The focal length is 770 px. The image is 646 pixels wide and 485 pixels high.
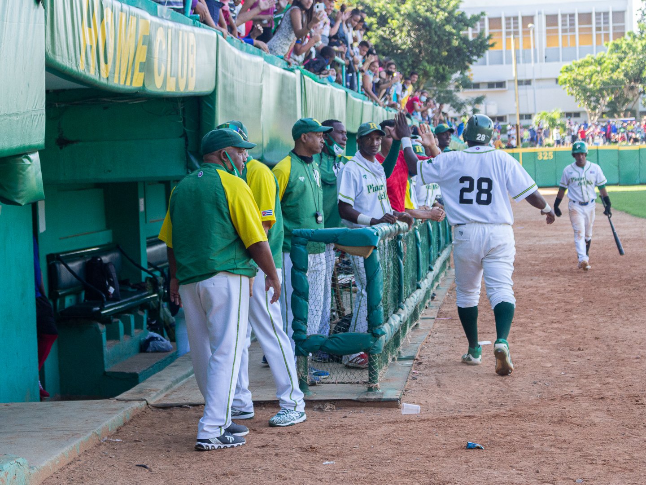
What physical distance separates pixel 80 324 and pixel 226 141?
3915mm

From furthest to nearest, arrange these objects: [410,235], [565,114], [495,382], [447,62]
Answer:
[565,114] → [447,62] → [410,235] → [495,382]

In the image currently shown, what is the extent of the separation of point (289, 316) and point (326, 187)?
1.39 metres

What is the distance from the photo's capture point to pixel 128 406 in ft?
17.3

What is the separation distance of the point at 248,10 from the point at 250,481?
6235 mm

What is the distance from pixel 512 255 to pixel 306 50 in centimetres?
601

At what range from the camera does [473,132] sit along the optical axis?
652 centimetres

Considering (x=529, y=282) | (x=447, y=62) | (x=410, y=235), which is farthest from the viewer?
(x=447, y=62)

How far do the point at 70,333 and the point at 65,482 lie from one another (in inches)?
152

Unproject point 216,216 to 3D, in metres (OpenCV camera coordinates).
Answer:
(-0.59, -0.15, 4.34)

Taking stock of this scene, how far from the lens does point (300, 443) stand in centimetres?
457

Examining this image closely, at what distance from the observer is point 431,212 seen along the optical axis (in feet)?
23.2

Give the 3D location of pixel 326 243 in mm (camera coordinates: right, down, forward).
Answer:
(25, 8, 5812)

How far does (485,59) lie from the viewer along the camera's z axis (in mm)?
73000

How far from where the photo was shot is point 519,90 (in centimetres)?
7188

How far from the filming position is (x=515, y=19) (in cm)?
7288

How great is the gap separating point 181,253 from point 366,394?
183 cm

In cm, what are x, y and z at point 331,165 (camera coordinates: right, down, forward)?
(7, -68, 687)

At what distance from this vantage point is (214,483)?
393 centimetres

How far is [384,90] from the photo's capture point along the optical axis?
20.5m

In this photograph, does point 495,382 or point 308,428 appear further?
point 495,382

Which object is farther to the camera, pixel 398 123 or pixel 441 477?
pixel 398 123

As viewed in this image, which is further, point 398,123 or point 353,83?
point 353,83
